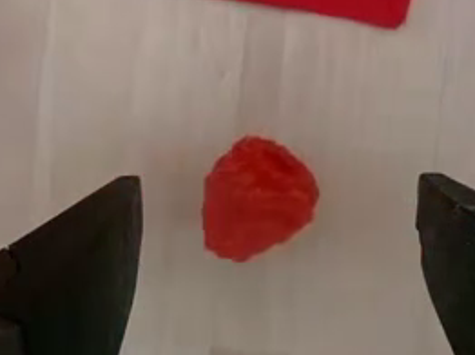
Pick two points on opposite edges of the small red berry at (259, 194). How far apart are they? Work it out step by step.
Real span ~ 2.5 cm
Edge pixels: (206, 248), (296, 158)
Span in the image = sqrt((296 - 206)**2 + (248 - 158)**2) = 127 px
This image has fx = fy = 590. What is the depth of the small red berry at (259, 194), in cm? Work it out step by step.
Depth = focal length * real span / span in the image = 590 * 2.5 / 127 = 11.6 cm
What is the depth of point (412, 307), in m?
0.090
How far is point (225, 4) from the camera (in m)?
0.123
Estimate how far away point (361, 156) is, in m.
0.120
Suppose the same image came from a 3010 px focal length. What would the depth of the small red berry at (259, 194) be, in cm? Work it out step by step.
Depth = focal length * real span / span in the image = 3010 * 2.5 / 127 = 59.3 cm
